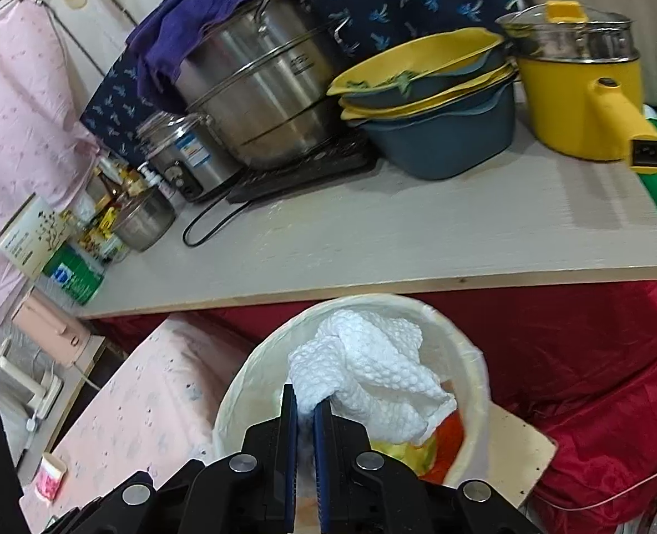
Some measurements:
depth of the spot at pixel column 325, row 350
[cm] Depth: 13.1 cm.
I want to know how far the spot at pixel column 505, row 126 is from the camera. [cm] That's 34.7 cm.
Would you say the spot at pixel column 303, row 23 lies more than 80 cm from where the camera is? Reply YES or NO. NO
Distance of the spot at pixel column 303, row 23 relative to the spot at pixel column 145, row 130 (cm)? Roughly 47.4 cm in a straight line.
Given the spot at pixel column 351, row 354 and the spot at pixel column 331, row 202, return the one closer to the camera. I'd say the spot at pixel column 351, row 354.
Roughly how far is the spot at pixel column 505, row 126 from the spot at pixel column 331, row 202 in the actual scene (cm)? I get 25.7 cm.
